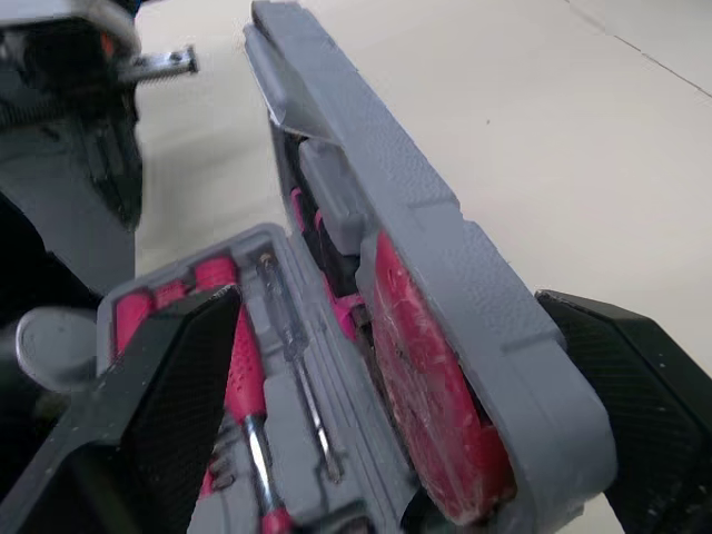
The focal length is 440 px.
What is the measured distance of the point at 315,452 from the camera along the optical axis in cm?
18.2

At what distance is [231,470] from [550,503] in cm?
16.0

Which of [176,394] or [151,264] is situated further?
[151,264]

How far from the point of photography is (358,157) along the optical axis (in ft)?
0.32

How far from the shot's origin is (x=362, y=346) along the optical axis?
179mm

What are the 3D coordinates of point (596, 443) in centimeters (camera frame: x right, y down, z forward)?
(3.4, 2.5, 6.2)

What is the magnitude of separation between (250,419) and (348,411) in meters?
0.05

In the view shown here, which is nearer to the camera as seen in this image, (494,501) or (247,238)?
(494,501)

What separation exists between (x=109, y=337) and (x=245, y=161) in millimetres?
154

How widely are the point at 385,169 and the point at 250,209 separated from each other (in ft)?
0.71

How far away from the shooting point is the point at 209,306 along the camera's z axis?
0.08 m

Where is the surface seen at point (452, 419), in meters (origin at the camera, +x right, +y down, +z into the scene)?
(0.015, 0.024, 0.070)

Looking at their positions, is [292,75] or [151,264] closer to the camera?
[292,75]

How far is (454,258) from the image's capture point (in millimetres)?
78

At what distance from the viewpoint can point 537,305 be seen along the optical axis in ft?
0.23

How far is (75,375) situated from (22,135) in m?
0.15

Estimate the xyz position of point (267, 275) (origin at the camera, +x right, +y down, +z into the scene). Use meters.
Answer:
(-0.051, 0.002, 0.251)

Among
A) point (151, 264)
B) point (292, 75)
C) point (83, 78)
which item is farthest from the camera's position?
point (151, 264)

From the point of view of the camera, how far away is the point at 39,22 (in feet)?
0.61

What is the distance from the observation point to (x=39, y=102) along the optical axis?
0.703 feet

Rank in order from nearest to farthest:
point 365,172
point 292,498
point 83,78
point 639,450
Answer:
1. point 639,450
2. point 365,172
3. point 292,498
4. point 83,78

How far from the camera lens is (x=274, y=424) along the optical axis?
19.4 centimetres

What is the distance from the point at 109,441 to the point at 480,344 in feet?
0.17
